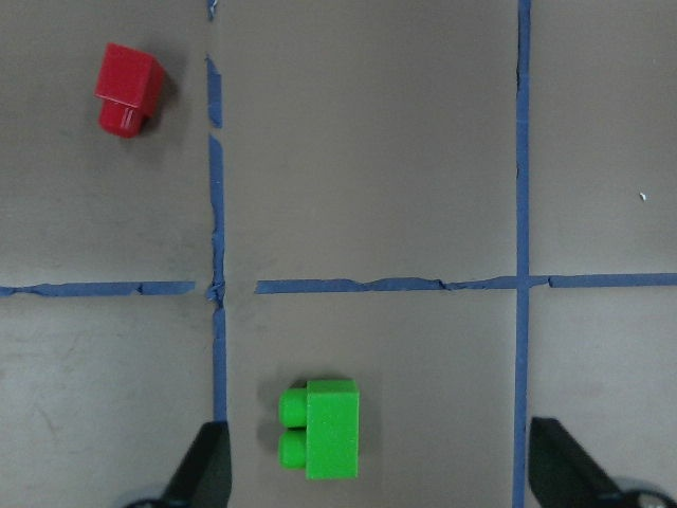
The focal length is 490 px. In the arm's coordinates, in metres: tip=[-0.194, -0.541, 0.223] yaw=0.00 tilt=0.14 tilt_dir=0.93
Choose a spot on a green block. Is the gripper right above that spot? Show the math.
Green block: at (321, 412)
Where the gripper would land: (332, 330)
Offset right in the image ≈ -0.012 m
Offset up in the image ≈ -0.054 m
Image right, in the arm's axes = (cos(yaw), sin(yaw)) = (cos(0.00), sin(0.00)) = (1.000, 0.000)
Image up, in the arm's axes = (-sin(yaw), cos(yaw)) = (0.000, 1.000)
Move = offset right × image right + offset up × image up = -0.012 × (1.000, 0.000) + (-0.054) × (0.000, 1.000) = (-0.012, -0.054) m
New position = tip + move = (-0.194, -0.541) + (-0.012, -0.054) = (-0.206, -0.595) m
Length of the move = √((-0.012)² + (-0.054)²) = 0.055 m
Lined up (within 0.02 m)? 0.055 ≥ 0.02, so no
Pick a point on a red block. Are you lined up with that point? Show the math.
Red block: at (130, 76)
Where the gripper would land: (332, 330)
Offset right in the image ≈ -0.135 m
Offset up in the image ≈ 0.181 m
Image right, in the arm's axes = (cos(yaw), sin(yaw)) = (cos(0.00), sin(0.00)) = (1.000, 0.000)
Image up, in the arm's axes = (-sin(yaw), cos(yaw)) = (0.000, 1.000)
Move = offset right × image right + offset up × image up = -0.135 × (1.000, 0.000) + 0.181 × (0.000, 1.000) = (-0.135, 0.181) m
New position = tip + move = (-0.194, -0.541) + (-0.135, 0.181) = (-0.329, -0.360) m
Length of the move = √((-0.135)² + 0.181²) = 0.226 m
Lined up (within 0.02 m)? 0.226 ≥ 0.02, so no
